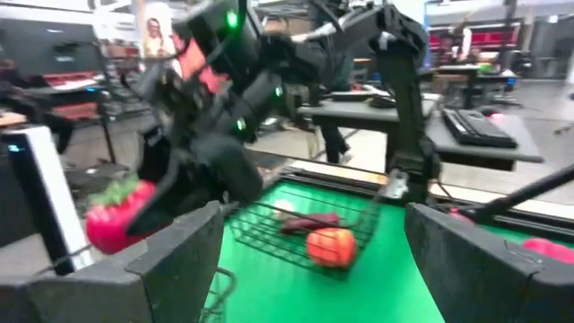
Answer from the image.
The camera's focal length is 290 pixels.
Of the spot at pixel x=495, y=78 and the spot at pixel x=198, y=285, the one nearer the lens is the spot at pixel x=198, y=285.
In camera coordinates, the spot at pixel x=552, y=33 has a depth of 154.6 in.
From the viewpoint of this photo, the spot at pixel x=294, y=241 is 22.4 in away.
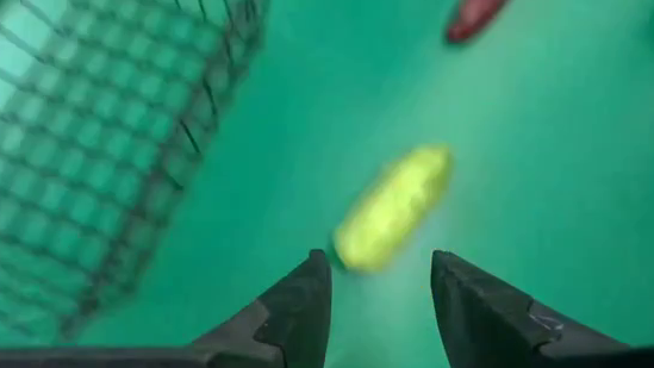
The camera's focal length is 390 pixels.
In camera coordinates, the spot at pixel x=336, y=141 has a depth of 12.5 in.
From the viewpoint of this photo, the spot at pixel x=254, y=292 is 11.3 in away.
